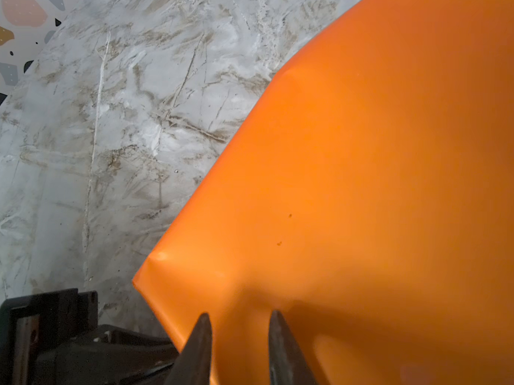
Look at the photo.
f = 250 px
Q1. lateral delta fingertips to the orange sheet at (395, 205)
I need it in m.
A1. It comes to 0.05 m right.

Q2. What is the remaining forward travel for the fingers to reach the orange sheet at (395, 205), in m?
A2. I'd say 0.01 m.

Q3. Tell me whether the hand should shift up or down, as the wrist camera sees it, to point at the orange sheet at (395, 205).
A3. Needs to go up.

